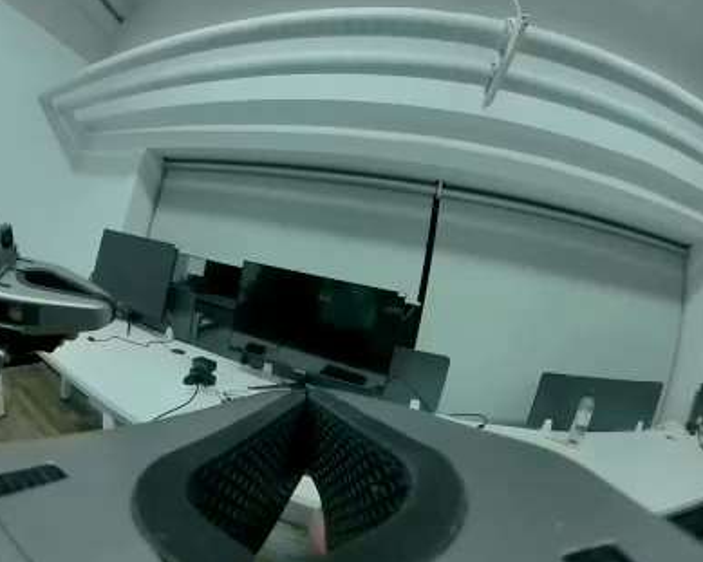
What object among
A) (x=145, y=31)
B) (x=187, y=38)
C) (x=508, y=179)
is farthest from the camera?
(x=145, y=31)

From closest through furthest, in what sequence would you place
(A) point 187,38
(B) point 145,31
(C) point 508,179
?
1. (A) point 187,38
2. (C) point 508,179
3. (B) point 145,31

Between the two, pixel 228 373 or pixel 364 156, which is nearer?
pixel 228 373

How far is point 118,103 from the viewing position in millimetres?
1259

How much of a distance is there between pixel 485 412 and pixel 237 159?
1975 millimetres

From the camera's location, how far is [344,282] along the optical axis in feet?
3.213

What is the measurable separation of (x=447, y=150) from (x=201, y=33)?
1.186 metres

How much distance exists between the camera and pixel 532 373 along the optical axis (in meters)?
1.309

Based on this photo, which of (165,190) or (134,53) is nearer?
(134,53)

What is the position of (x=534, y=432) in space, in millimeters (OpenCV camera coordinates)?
(785, 643, 1015)

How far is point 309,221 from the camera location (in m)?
1.454

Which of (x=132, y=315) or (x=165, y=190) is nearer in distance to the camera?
(x=132, y=315)

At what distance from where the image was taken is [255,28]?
71.5cm

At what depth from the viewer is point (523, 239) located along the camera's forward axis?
134.2cm

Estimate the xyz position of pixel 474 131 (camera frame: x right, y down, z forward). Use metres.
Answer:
(0.598, -0.687, 1.152)

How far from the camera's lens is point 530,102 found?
105.7 cm

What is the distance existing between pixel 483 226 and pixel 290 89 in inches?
47.42

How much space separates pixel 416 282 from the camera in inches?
54.78

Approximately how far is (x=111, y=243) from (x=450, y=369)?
1.939 m

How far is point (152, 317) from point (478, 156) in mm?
1706

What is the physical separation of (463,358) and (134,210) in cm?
215.1

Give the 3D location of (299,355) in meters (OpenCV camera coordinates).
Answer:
(-0.190, 0.279, 0.995)

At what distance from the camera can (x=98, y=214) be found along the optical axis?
4.530 ft
